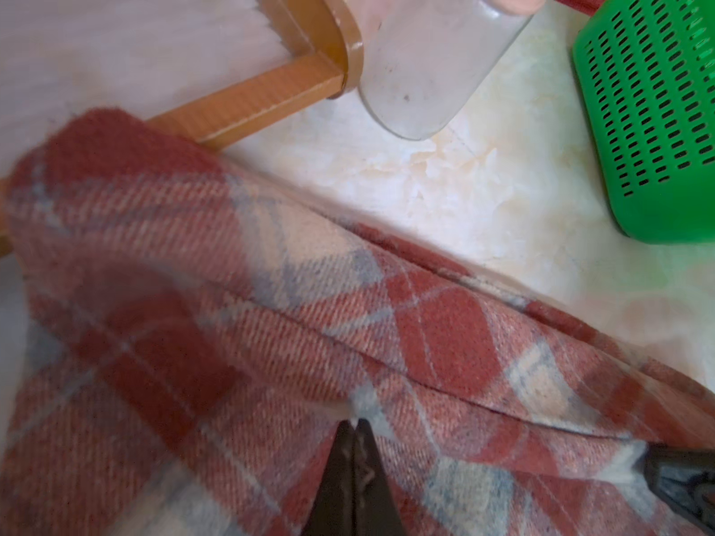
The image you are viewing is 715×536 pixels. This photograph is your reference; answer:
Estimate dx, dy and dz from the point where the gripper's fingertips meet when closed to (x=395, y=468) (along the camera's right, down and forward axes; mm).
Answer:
(18, 35, 40)

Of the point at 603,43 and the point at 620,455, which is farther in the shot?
the point at 603,43

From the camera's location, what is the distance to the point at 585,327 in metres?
0.20

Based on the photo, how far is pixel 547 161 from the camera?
0.24 metres

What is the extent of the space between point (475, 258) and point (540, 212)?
0.08 metres

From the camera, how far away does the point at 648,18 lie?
0.21 meters

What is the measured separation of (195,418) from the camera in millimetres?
114

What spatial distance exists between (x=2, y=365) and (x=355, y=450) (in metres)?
0.12

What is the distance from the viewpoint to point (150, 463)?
0.344ft

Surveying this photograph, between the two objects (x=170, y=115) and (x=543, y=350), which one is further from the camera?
(x=543, y=350)

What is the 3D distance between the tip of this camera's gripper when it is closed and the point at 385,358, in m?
0.03

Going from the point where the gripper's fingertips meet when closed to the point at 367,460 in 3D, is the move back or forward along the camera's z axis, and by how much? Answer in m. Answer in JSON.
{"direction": "back", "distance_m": 0.020}

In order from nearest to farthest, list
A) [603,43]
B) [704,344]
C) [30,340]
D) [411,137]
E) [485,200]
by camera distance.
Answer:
1. [30,340]
2. [411,137]
3. [485,200]
4. [603,43]
5. [704,344]

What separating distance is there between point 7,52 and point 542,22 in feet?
1.24

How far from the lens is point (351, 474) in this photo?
0.07m

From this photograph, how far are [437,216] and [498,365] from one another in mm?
86

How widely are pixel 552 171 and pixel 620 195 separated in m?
0.06

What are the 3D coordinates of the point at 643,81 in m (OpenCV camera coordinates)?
(0.211, -0.129, 0.221)

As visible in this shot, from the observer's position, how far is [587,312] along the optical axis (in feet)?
0.74

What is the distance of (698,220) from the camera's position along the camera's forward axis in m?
0.21

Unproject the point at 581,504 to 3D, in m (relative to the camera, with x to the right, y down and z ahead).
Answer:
(0.120, 0.118, 0.163)

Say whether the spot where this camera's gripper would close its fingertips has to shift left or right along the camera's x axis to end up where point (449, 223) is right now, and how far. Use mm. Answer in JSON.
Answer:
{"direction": "right", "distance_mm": 59}

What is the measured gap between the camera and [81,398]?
0.327 feet

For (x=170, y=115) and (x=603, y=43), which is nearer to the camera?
(x=170, y=115)

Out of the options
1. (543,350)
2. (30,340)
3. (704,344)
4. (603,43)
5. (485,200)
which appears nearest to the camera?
(30,340)

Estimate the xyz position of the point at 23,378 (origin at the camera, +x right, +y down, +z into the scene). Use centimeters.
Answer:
(-10.8, 3.3, 9.6)

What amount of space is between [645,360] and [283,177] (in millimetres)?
270
